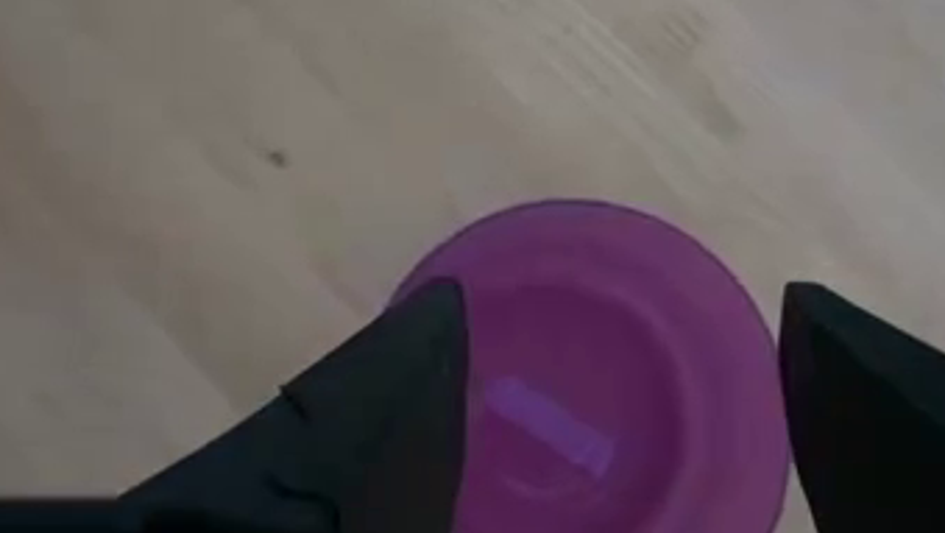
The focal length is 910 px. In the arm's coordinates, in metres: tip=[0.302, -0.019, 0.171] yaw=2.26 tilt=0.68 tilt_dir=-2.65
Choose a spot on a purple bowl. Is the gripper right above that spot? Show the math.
Purple bowl: pixel (575, 470)
Where the gripper would land: (471, 396)
Gap right in the image ≈ 0.031 m
Gap up in the image ≈ -0.023 m
Image right, in the arm's axes = (cos(yaw), sin(yaw)) = (cos(2.26), sin(2.26)) = (-0.636, 0.772)
Image up, in the arm's axes = (-sin(yaw), cos(yaw)) = (-0.772, -0.636)
Move = gap right × image right + gap up × image up = 0.031 × (-0.636, 0.772) + (-0.023) × (-0.772, -0.636) = (-0.002, 0.039) m
Goal = tip + move = (0.302, -0.019) + (-0.002, 0.039) = (0.300, 0.020) m
Length of the move = √((-0.002)² + 0.039²) = 0.039 m
Lined up (within 0.02 m)? 0.039 ≥ 0.02, so no
